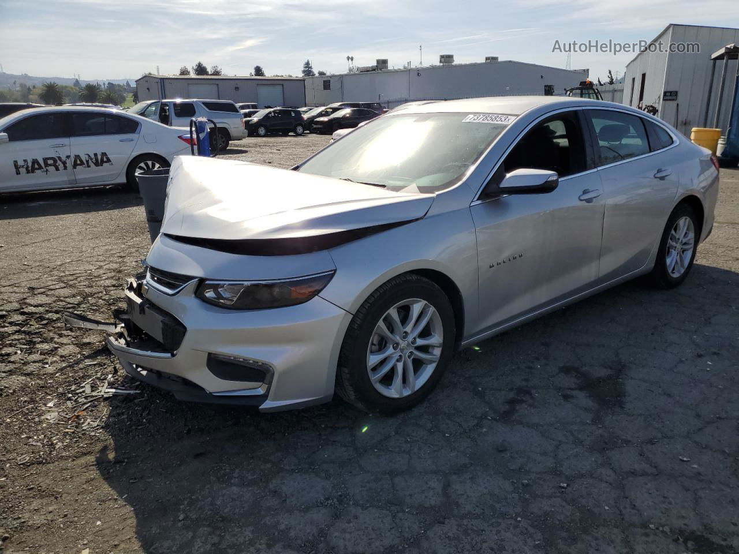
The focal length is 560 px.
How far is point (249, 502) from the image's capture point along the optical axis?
238cm

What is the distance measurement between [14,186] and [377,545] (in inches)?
363

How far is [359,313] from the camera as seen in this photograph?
263cm

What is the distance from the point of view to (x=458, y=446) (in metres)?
2.73

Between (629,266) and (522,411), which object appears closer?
(522,411)

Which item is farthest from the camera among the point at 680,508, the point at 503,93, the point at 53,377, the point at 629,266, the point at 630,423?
the point at 503,93

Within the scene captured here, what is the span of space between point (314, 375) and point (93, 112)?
8.74m

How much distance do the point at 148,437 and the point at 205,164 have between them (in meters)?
1.95

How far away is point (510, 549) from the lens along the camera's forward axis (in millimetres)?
2102

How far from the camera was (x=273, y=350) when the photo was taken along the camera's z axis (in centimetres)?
249

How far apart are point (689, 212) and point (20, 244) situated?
6.88 metres

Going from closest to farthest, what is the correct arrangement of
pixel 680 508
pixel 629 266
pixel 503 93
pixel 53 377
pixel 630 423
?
pixel 680 508 → pixel 630 423 → pixel 53 377 → pixel 629 266 → pixel 503 93

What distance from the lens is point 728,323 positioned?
4113 mm

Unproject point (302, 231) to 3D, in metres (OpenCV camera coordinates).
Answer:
(-0.30, -0.21, 2.54)

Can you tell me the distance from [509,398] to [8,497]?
247 cm

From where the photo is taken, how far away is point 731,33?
18281mm

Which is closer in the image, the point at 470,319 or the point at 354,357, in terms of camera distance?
the point at 354,357

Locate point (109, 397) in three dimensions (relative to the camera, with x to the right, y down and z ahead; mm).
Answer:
(-1484, 687, 3219)

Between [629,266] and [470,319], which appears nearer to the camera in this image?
[470,319]

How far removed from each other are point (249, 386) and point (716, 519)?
2.01 meters

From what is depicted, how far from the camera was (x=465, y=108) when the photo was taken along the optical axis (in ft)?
12.5

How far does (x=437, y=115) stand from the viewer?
3.82 meters

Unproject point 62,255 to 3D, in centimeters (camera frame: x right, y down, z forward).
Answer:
(-321, -22, 588)
